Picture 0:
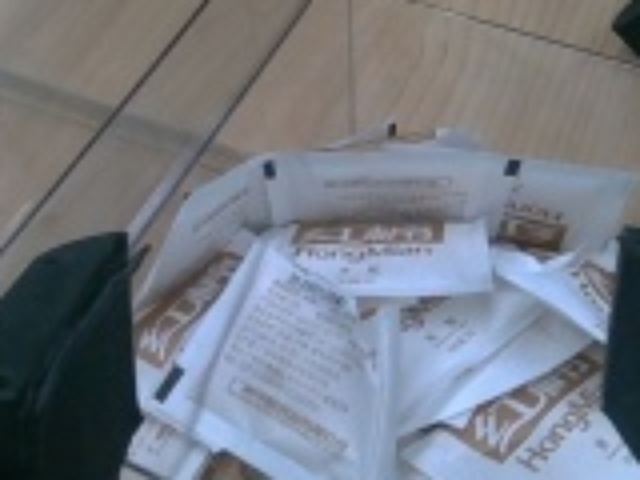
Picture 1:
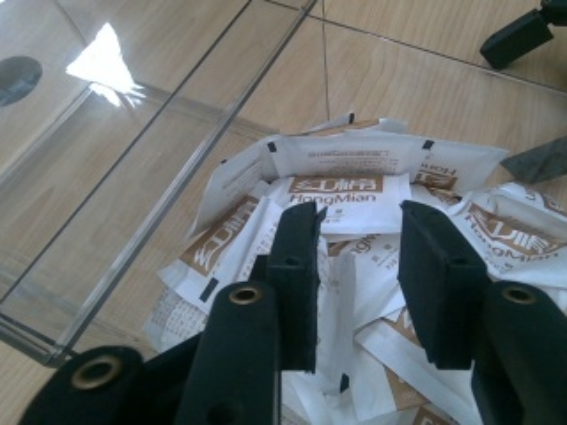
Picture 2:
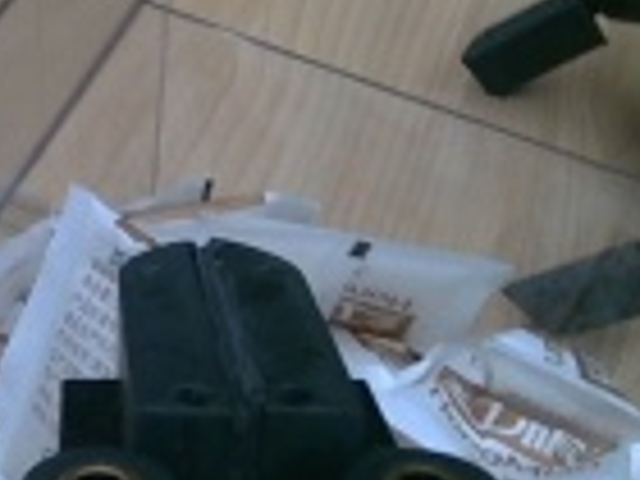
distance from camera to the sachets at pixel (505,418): 215 millimetres
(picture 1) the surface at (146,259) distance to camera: 228 millimetres
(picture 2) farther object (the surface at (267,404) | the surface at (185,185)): The surface at (185,185)
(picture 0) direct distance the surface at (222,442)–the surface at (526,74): 123 millimetres
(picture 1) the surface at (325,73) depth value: 172 millimetres
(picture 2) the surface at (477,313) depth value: 246 millimetres
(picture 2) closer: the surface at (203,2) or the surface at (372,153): The surface at (372,153)
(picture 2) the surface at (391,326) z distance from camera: 249 millimetres
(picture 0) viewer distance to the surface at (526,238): 265 millimetres
